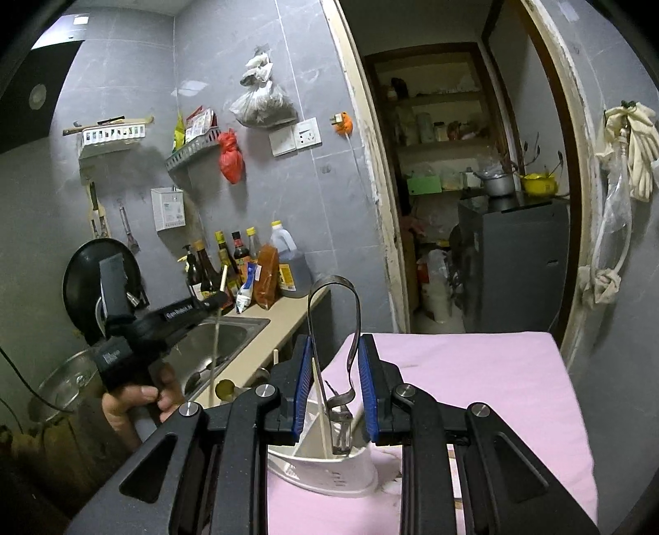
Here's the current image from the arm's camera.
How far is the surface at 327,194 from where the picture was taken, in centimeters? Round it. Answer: It's roughly 75 centimeters from the lens.
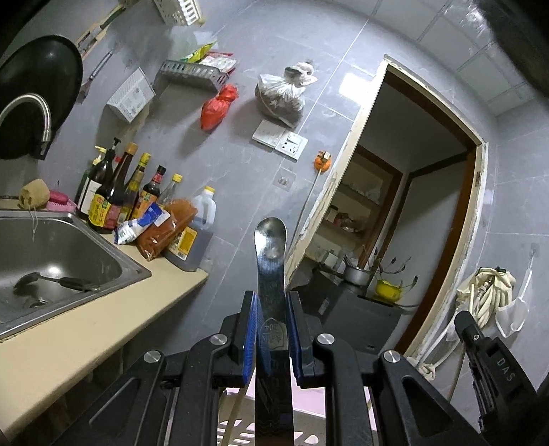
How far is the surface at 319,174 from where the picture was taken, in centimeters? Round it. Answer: It's roughly 71 centimeters from the lens.
